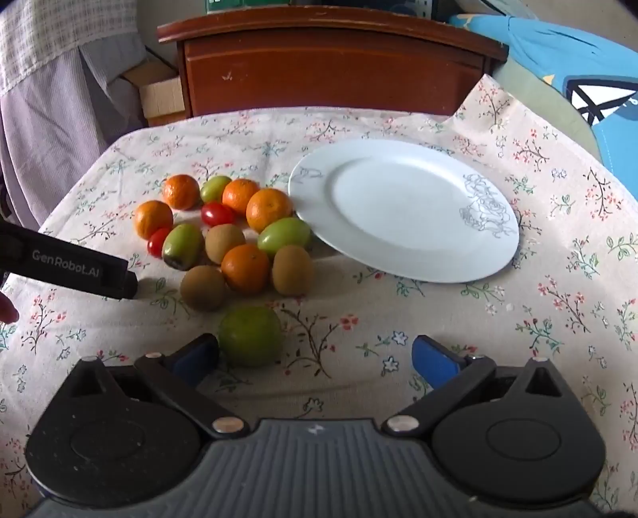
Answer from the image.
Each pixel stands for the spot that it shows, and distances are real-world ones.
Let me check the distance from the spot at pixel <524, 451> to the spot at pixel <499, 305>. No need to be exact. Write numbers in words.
Six inches

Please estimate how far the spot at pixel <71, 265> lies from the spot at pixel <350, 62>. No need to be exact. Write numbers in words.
Fifteen inches

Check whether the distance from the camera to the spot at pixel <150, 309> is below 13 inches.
Yes

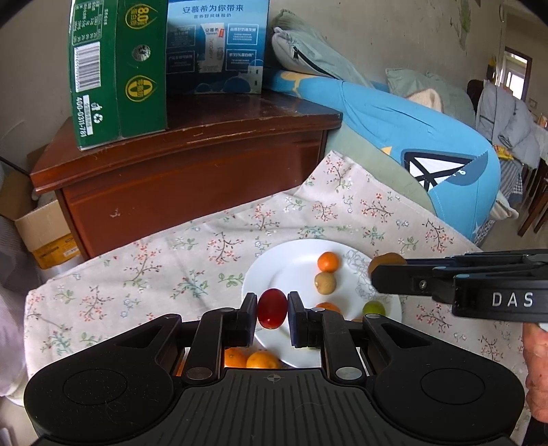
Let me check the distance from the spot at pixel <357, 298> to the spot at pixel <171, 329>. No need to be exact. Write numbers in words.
Eleven inches

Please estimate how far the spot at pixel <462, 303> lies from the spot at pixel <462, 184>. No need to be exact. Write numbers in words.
Eleven inches

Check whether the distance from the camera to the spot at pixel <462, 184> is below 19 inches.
Yes

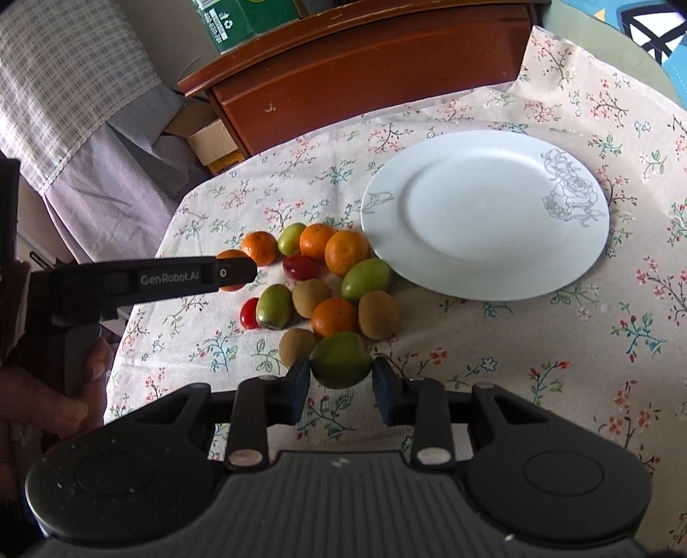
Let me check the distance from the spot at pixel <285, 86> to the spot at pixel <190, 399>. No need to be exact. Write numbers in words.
Fifteen inches

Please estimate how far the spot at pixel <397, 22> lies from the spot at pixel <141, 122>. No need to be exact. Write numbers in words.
Nineteen inches

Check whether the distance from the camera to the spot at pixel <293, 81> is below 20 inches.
Yes

